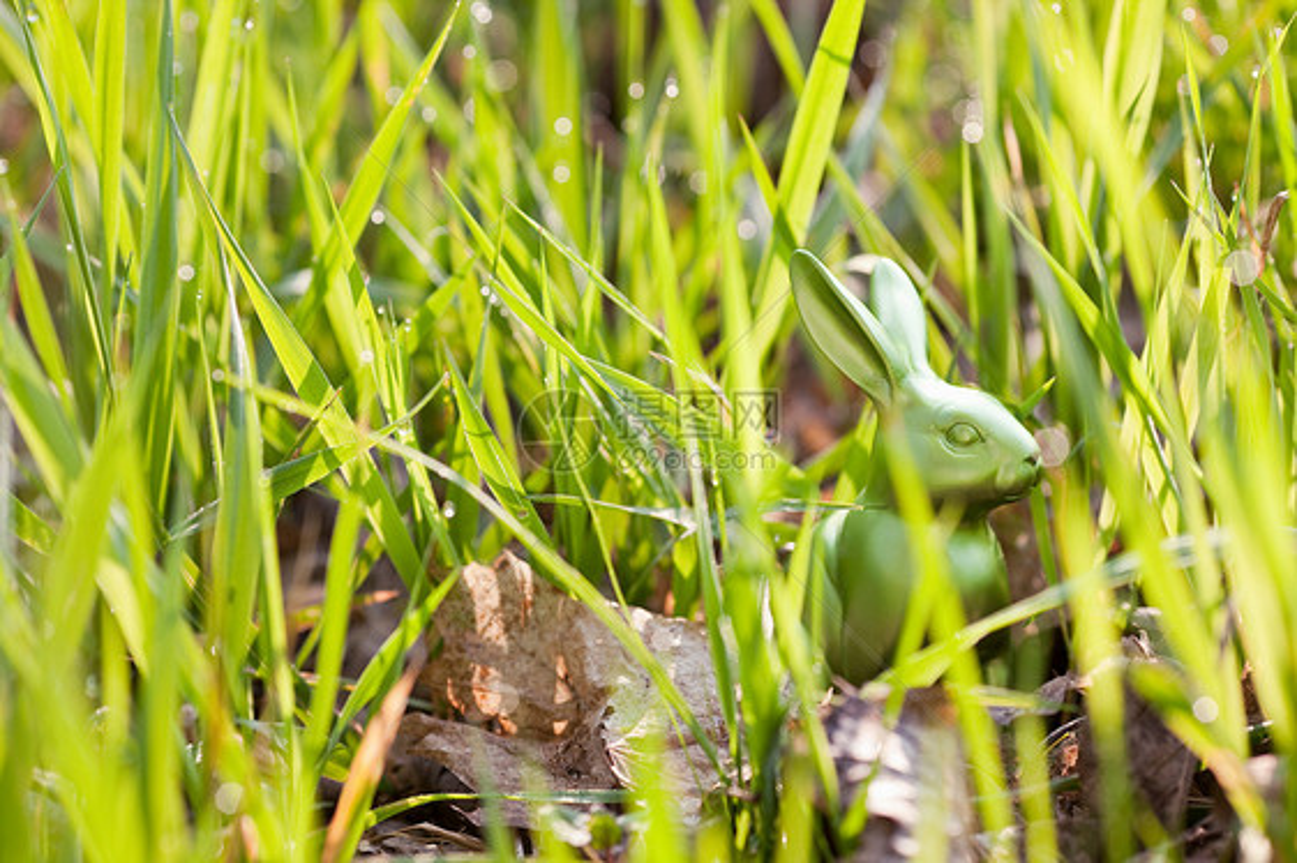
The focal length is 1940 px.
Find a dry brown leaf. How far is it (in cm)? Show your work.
Location: (555, 691)
Edge pixels: (428, 665), (723, 725)
Span in pixels = √((723 - 428)² + (725 - 665)²) = 301 px
True span ≈ 7.0 cm
Distance = focal length × true span / span in pixels = 1940 × 7.0 / 301 = 45.1 cm
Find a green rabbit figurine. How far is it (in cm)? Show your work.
Location: (940, 458)
Edge pixels: (889, 264), (889, 661)
Span in pixels = 661 - 264 = 397 px
True span ≈ 9.1 cm
Distance = focal length × true span / span in pixels = 1940 × 9.1 / 397 = 44.5 cm
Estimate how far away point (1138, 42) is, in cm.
49.0
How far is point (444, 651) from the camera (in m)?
0.457
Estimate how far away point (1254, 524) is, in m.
0.352
